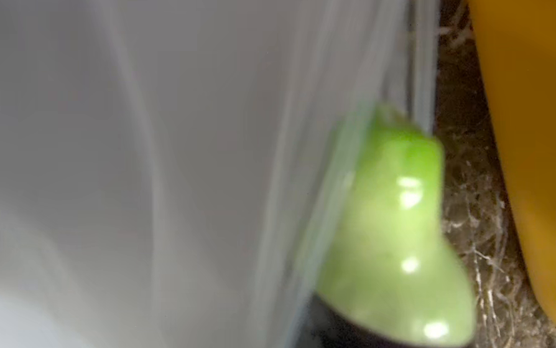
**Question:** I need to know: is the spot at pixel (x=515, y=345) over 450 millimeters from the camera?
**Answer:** No.

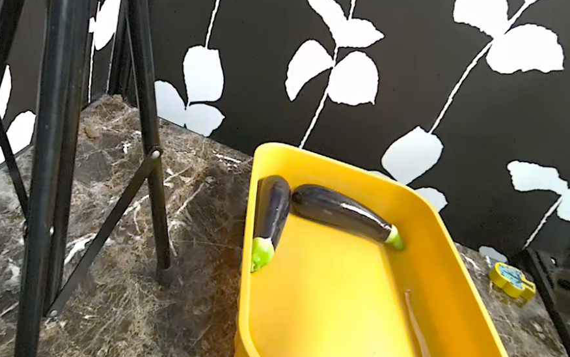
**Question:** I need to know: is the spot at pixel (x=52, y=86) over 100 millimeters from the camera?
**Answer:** Yes.

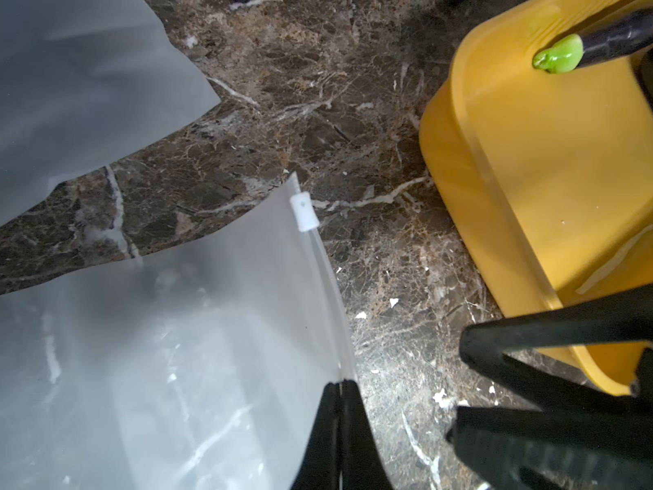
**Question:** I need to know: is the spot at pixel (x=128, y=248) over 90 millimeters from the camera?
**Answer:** Yes.

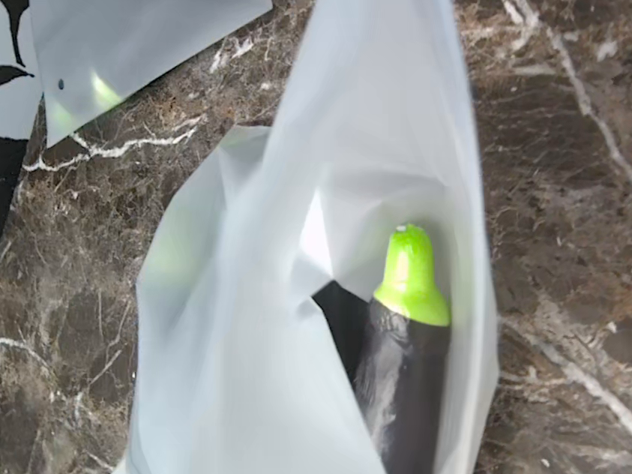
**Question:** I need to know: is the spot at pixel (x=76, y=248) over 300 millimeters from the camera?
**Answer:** Yes.

